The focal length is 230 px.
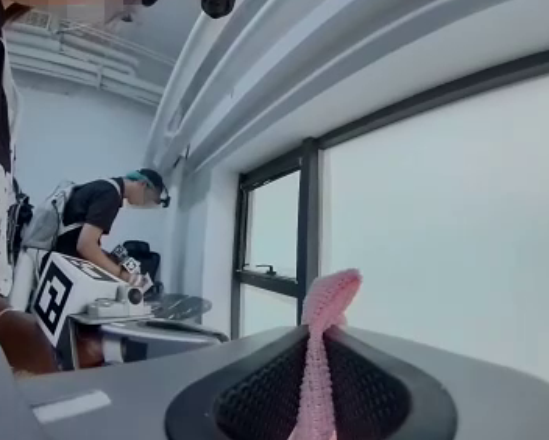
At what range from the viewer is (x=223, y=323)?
2.01m

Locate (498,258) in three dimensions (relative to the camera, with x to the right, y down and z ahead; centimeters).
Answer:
(74.5, 14.1, 57.3)

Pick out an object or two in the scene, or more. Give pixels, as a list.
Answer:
- cloth (317, 379)

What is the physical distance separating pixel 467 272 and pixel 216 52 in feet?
5.04

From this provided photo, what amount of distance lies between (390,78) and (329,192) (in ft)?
2.27

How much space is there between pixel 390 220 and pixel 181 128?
1.64m

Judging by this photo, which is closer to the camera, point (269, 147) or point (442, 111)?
point (442, 111)

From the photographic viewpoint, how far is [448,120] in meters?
0.74

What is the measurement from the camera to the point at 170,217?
95.00 inches

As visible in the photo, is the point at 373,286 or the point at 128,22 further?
the point at 128,22

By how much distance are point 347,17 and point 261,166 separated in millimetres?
1261

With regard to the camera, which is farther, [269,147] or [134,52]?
[134,52]

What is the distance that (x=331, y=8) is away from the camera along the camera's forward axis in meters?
0.69

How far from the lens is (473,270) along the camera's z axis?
2.109 ft

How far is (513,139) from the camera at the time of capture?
532 millimetres

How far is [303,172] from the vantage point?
136.7 cm

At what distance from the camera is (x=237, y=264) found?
205.2cm

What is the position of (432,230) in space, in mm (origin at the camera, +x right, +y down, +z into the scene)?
(618, 45, 792)
